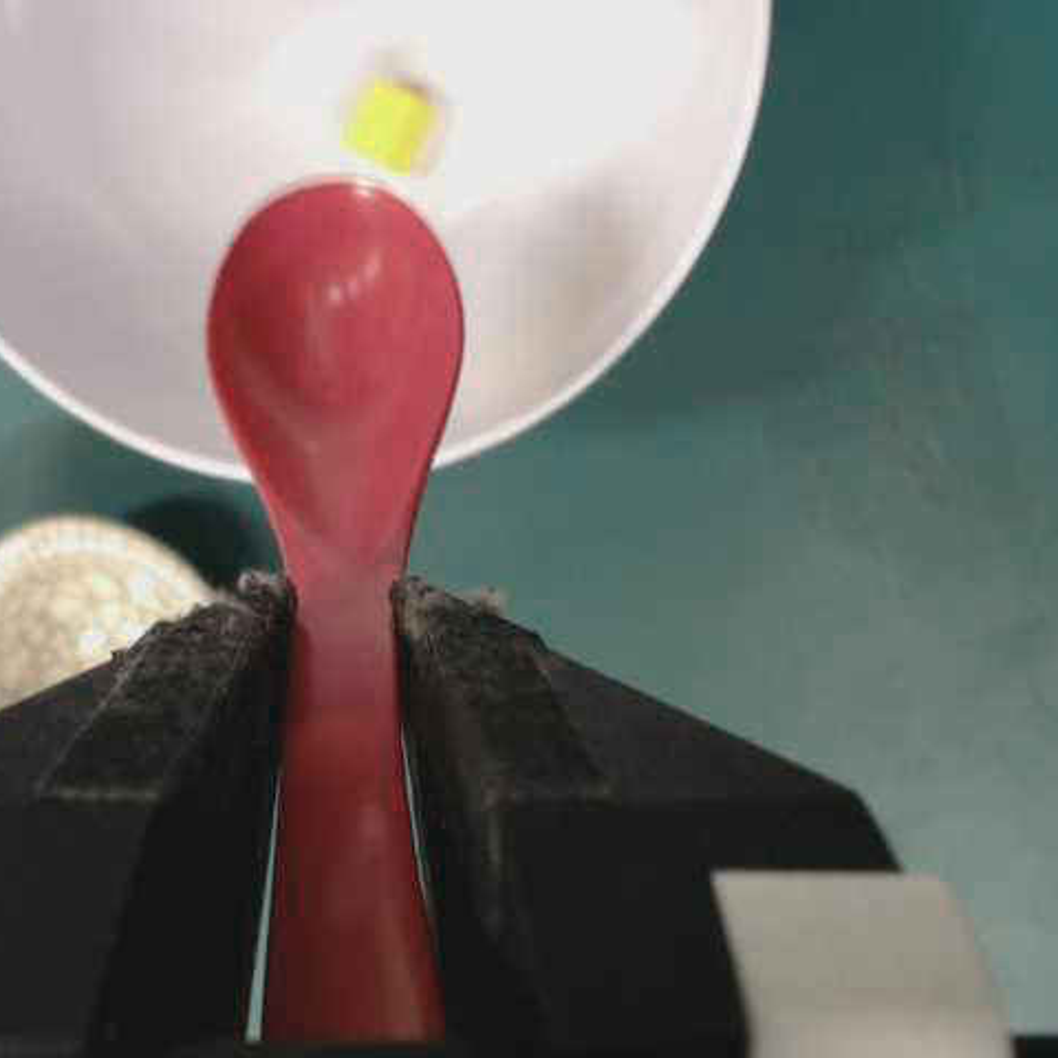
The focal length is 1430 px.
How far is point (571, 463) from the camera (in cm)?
32.7
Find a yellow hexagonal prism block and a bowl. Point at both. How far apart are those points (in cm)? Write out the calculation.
Yellow hexagonal prism block: at (393, 122), depth ≈ 27.6 cm
Bowl: at (23, 201), depth ≈ 27.1 cm
Offset across the image ≈ 7.2 cm
Depth offset = 27.6 - 27.1 = 0.5 cm
Total distance = sqrt(offset across the image^2 + depth offset^2) = sqrt(7.2^2 + 0.5^2) = 7.2 cm
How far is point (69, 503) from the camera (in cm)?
34.2
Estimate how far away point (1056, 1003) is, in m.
0.360
